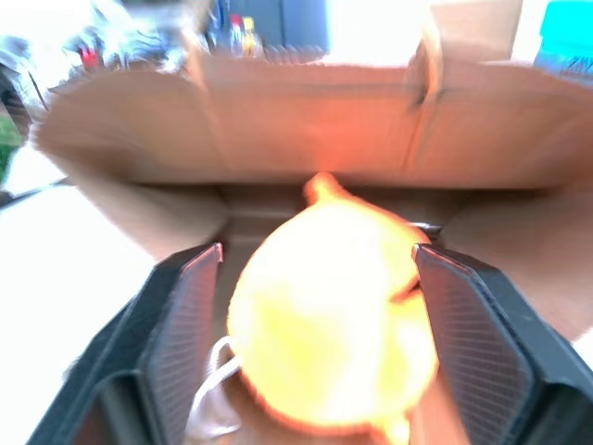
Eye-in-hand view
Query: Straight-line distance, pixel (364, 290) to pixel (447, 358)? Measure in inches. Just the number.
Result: 3
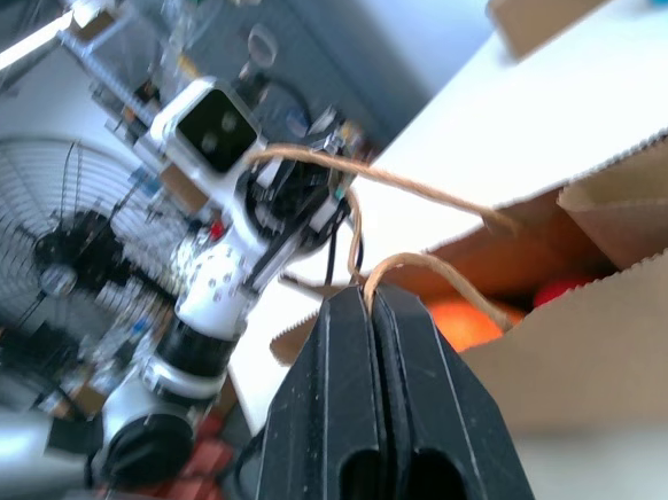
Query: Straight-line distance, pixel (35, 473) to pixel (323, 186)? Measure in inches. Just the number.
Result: 11
